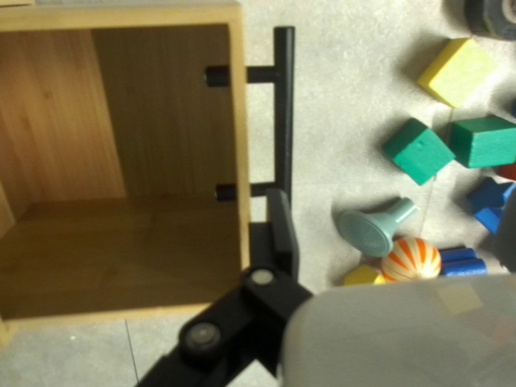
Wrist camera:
1. How far do you reckon the striped ball @ (411, 262) is from the yellow block @ (462, 66) (centimetres)? No need to be exact.
roughly 17 cm
2. Quick check: the green block @ (416, 149) wider than 11 cm? Yes or no?
no
